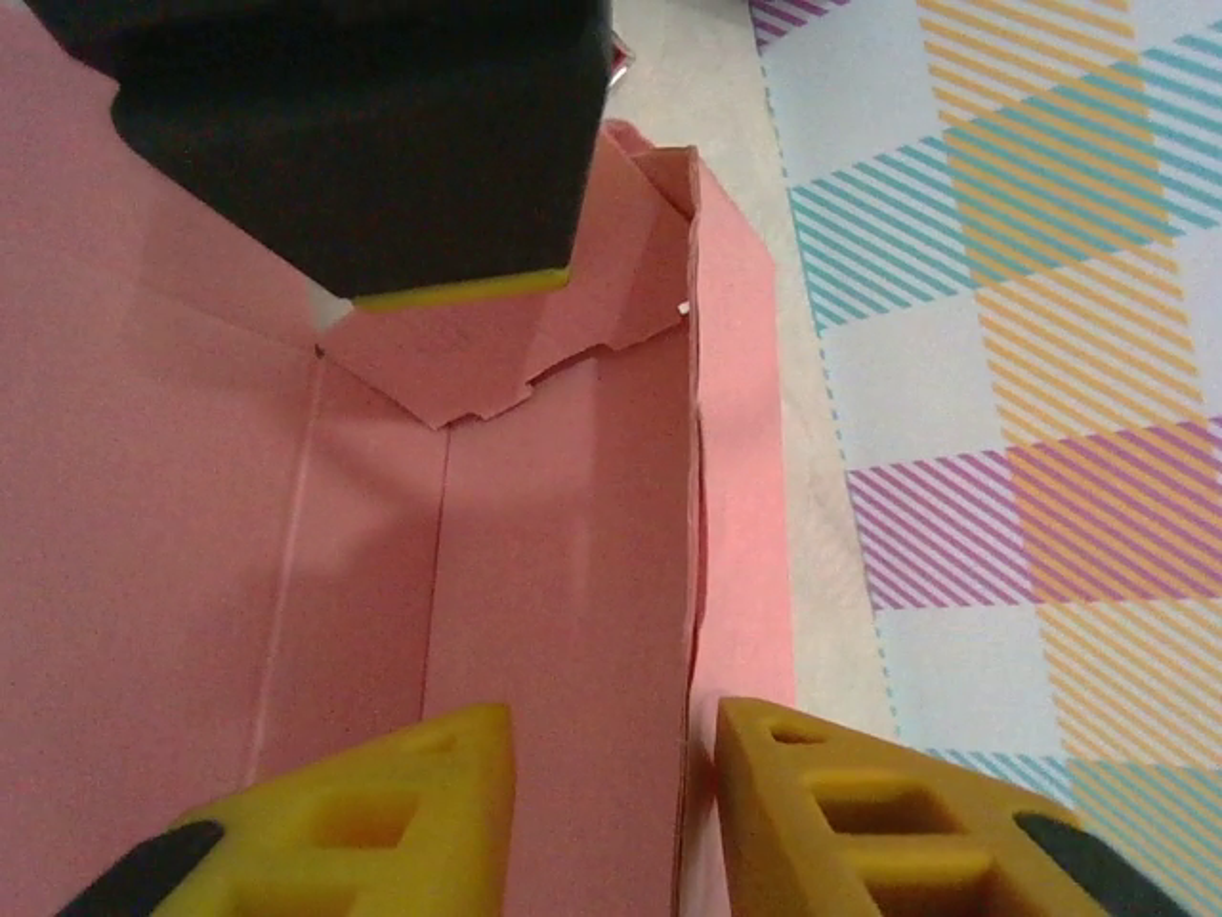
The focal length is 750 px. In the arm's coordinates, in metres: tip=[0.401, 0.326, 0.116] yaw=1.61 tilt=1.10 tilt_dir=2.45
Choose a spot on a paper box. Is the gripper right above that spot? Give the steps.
Paper box: at (291, 543)
Where the gripper would land: (216, 716)
Offset right in the picture ≈ 0.011 m
Offset up in the picture ≈ 0.037 m
Picture right, in the arm's axes = (cos(yaw), sin(yaw)) = (cos(1.61), sin(1.61)) = (-0.039, 0.999)
Picture up, in the arm's axes = (-sin(yaw), cos(yaw)) = (-0.999, -0.039)
Move = offset right × picture right + offset up × picture up = 0.011 × (-0.039, 0.999) + 0.037 × (-0.999, -0.039) = (-0.037, 0.010) m
Target = tip + move = (0.401, 0.326) + (-0.037, 0.010) = (0.364, 0.336) m
Distance to move = √((-0.037)² + 0.010²) = 0.038 m
Lined up (within 0.02 m)? 0.038 ≥ 0.02, so no
